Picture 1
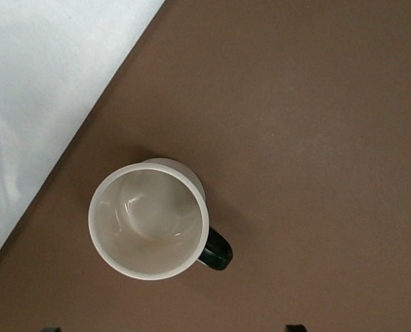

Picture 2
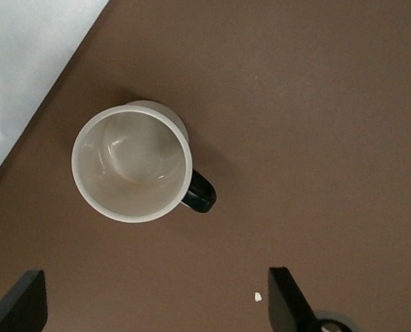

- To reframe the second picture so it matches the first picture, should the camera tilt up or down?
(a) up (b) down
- a
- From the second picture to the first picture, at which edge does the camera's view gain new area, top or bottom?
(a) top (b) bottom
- a
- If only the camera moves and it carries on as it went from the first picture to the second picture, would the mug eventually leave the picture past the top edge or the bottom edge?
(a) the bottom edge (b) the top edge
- b
